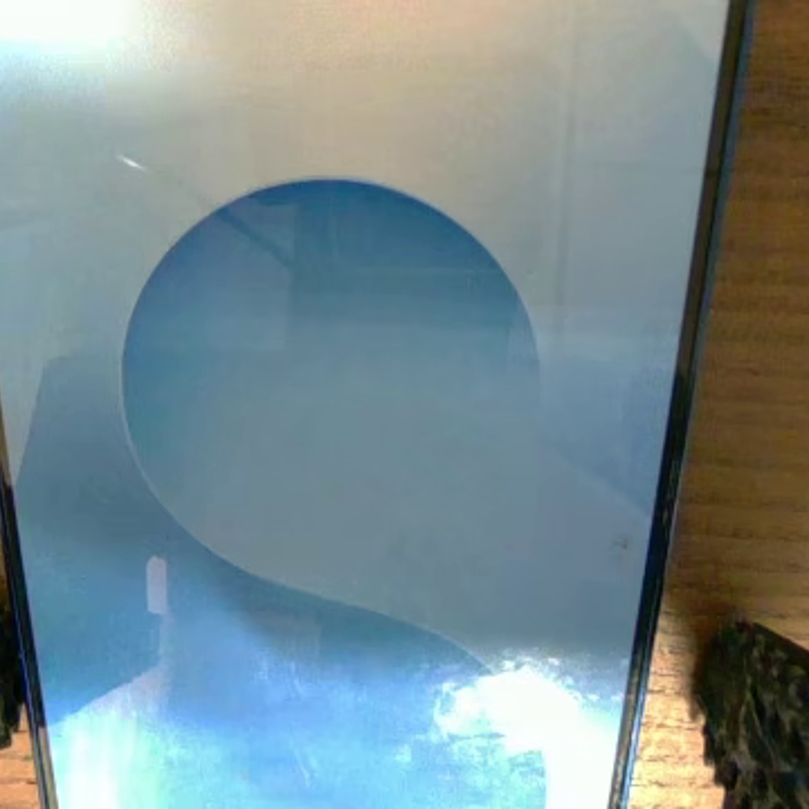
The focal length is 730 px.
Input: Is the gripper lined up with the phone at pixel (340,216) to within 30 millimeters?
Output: Nope
